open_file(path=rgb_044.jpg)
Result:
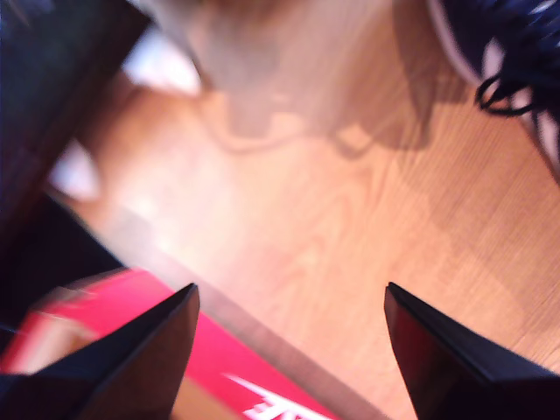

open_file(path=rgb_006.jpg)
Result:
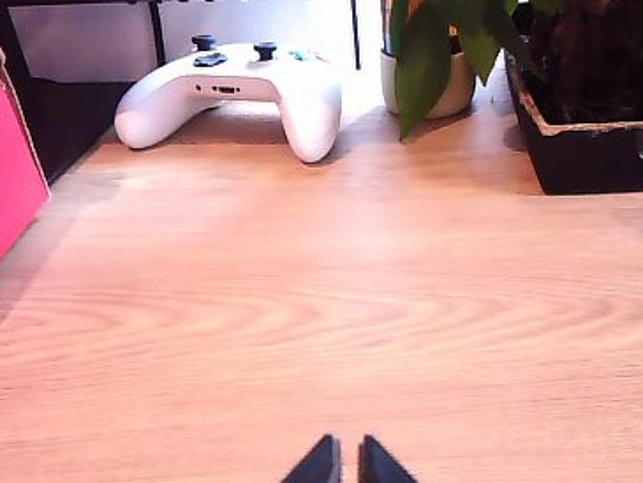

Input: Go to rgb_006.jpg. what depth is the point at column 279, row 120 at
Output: 0.575 m.
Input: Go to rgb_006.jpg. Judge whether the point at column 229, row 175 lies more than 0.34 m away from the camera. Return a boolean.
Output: True
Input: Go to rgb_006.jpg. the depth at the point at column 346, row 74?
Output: 0.636 m.
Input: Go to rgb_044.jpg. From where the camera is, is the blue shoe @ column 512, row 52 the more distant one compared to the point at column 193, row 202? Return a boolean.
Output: False
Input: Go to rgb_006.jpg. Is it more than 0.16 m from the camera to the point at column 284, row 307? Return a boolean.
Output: True
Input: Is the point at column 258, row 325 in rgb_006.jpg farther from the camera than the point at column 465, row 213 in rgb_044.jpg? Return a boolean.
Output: True
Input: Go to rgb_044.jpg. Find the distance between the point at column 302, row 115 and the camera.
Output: 0.321 m.
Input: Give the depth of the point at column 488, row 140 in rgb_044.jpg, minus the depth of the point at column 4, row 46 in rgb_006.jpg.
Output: -0.288 m.
